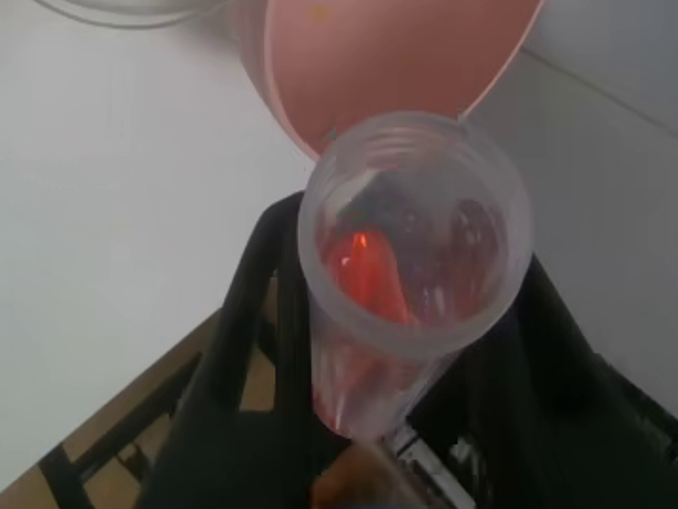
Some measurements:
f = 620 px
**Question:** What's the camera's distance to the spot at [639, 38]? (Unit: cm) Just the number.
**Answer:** 34.9

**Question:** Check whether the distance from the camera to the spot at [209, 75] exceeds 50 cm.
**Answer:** no

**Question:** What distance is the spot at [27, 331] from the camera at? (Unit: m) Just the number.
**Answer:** 0.296

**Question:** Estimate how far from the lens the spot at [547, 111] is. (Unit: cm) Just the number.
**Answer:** 46.5

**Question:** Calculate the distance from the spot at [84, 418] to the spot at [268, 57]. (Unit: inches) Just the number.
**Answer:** 10.6

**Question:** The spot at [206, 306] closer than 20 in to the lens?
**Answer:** yes

